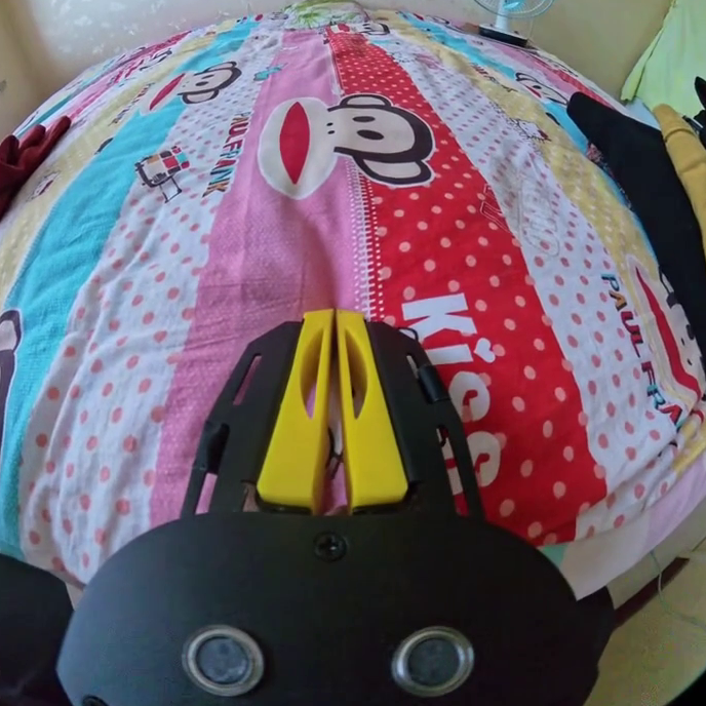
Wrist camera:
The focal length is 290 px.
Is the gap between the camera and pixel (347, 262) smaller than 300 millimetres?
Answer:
Yep.
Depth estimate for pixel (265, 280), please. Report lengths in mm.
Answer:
Estimated at 141 millimetres.
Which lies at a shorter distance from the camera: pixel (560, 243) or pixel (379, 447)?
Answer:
Closer: pixel (379, 447)
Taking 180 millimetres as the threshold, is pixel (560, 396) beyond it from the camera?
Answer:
Nope.
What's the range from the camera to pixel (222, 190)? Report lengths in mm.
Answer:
About 171 millimetres from the camera.
